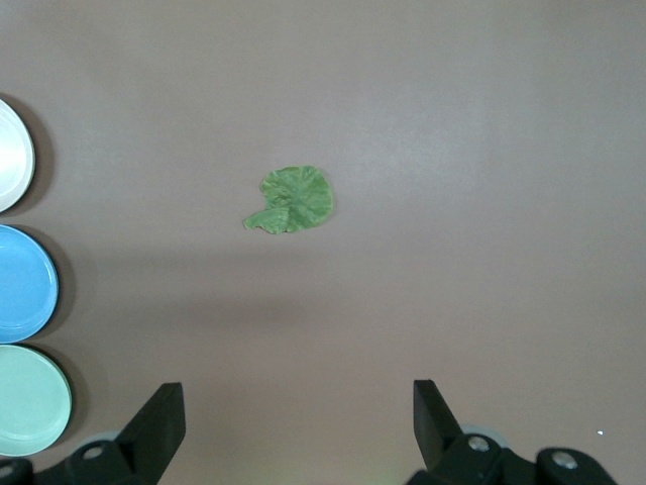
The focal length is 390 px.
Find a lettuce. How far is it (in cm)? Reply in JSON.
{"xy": [293, 200], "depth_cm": 62.4}
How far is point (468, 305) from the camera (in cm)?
64.3
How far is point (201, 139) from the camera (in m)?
0.615
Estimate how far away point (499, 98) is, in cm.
59.9
